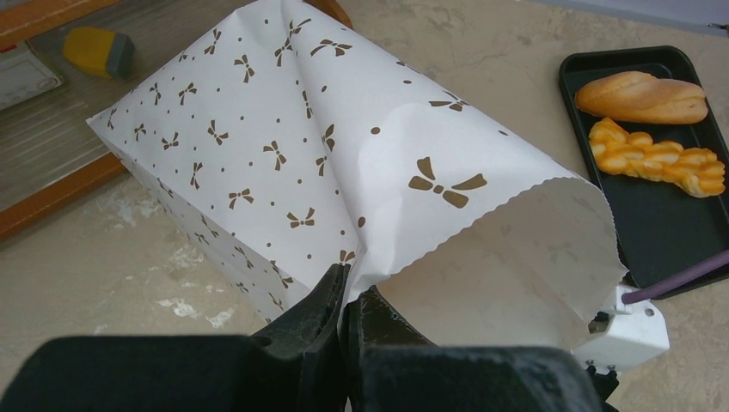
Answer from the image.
the baguette-shaped loaf at column 631, row 96 width estimate: 6.6 cm
Euclidean the black tray at column 671, row 225–the orange fake bread at column 659, row 162: 9.1 cm
the paper bag z distance from camera: 19.3 cm
the baguette-shaped loaf at column 631, row 96 max extent: 18.1 cm
3D distance between the paper bag at column 317, row 162 and the baguette-shaped loaf at column 631, row 96: 48.9 cm
